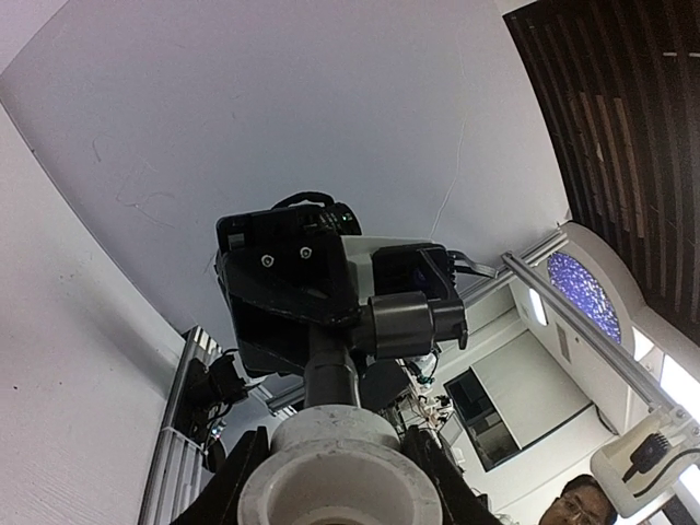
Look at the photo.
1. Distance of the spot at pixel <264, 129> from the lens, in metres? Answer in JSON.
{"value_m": 0.664}
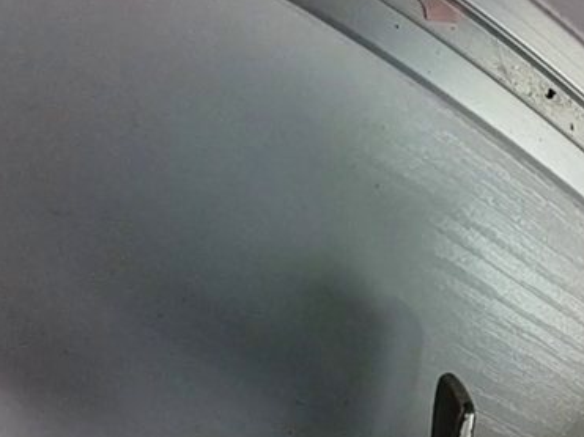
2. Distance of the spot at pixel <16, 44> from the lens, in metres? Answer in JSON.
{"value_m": 0.095}
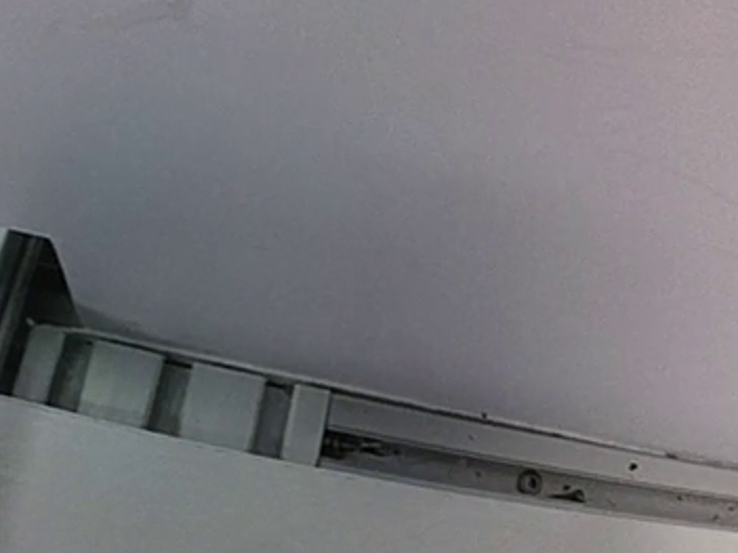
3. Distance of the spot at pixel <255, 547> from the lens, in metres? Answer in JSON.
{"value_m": 0.166}
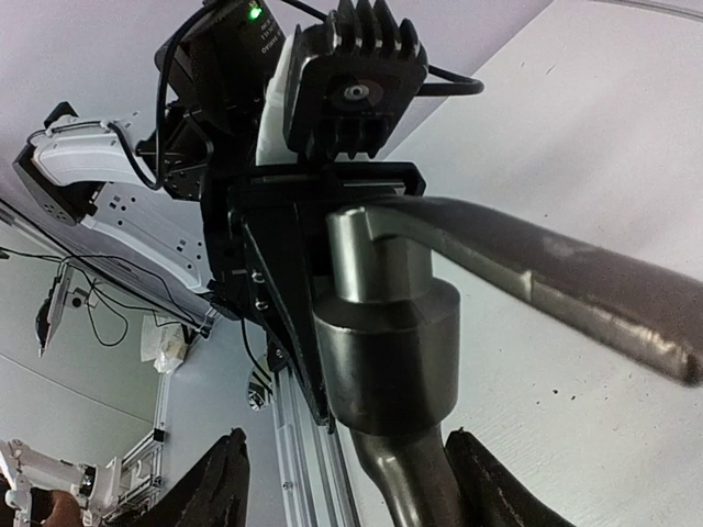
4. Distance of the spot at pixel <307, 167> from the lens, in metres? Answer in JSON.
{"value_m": 0.160}
